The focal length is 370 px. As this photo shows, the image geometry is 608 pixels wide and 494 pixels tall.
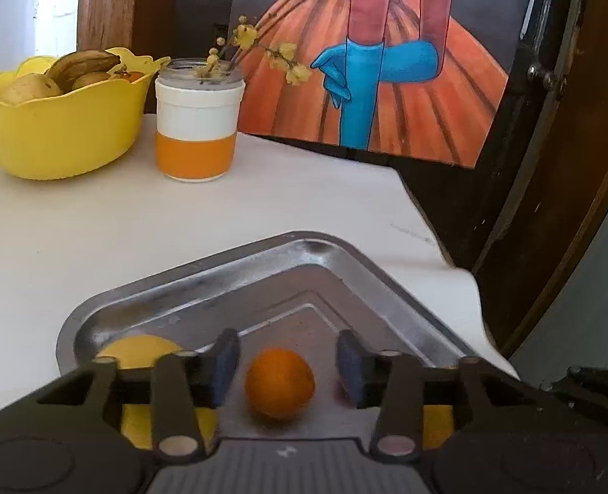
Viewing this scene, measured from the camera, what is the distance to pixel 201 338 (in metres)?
0.200

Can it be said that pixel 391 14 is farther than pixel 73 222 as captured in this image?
Yes

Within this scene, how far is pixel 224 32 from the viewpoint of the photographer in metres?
0.563

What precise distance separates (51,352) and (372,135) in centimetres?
69.2

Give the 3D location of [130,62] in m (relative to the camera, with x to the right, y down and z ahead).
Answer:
(-0.196, -0.212, 0.354)

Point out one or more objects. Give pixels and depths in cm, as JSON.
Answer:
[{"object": "metal tray", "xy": [194, 282], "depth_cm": 22.0}, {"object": "white-and-orange jar", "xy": [197, 136], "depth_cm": 30.7}, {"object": "small orange", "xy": [279, 384], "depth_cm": 15.1}]

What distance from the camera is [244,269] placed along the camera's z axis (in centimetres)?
24.0

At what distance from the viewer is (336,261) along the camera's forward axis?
26.3 cm

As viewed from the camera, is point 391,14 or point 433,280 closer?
point 433,280

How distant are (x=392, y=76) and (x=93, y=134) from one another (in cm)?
57.0

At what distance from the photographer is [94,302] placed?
0.188m

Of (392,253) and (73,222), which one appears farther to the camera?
(392,253)

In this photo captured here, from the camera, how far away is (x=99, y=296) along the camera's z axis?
19.1cm

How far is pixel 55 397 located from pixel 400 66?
2.414 feet

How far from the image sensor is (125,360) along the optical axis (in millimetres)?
124

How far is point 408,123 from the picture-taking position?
28.44 inches

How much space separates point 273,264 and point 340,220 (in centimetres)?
10.3

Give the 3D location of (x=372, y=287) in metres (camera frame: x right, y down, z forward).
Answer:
(0.046, 0.027, 0.245)
